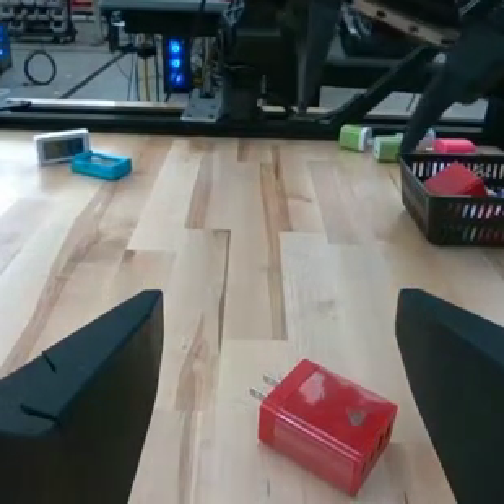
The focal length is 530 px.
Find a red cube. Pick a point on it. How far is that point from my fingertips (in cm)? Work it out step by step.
Where the fingertips would meet: pixel (284, 308), depth ≈ 11.0 cm
Red cube: pixel (327, 408), depth ≈ 25.4 cm
Forward = object depth - fingertip depth = 25.4 - 11.0 = 14.4 cm
Right of the fingertips ≈ 3.4 cm
Down from the fingertips ≈ 7.4 cm
Straight-line distance = sqrt(forward^2 + right^2 + down^2) = sqrt(14.4^2 + 3.4^2 + 7.4^2) = 16.5 cm
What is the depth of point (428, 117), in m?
0.274
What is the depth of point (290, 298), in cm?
37.8
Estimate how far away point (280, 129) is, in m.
0.720
